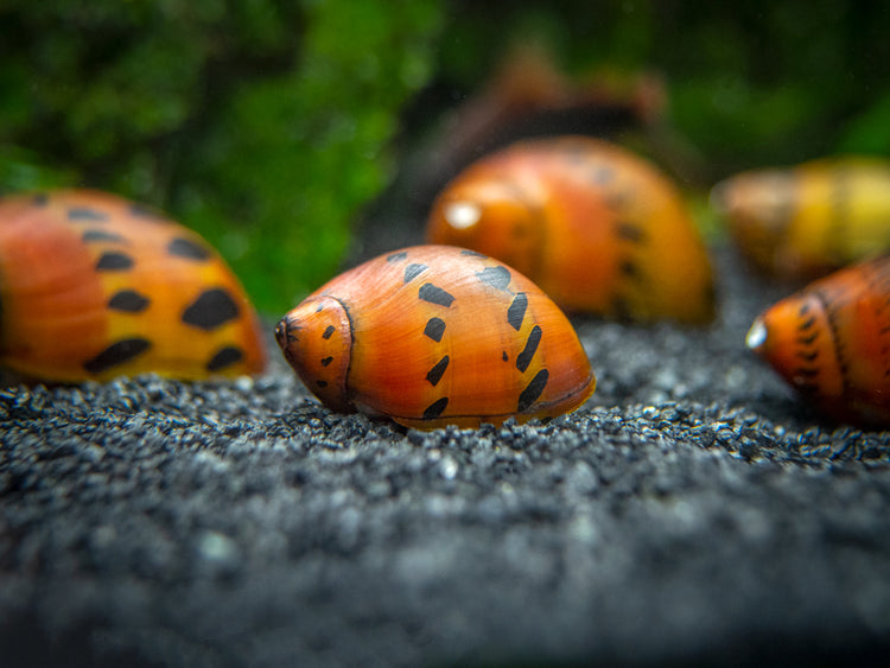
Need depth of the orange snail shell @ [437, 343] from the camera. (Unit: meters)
0.049 meters
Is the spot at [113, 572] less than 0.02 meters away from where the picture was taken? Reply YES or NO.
NO
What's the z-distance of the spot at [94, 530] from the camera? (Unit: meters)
0.040 meters
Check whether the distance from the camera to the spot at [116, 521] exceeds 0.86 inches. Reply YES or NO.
YES
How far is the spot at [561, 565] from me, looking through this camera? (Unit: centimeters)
3.7 centimeters
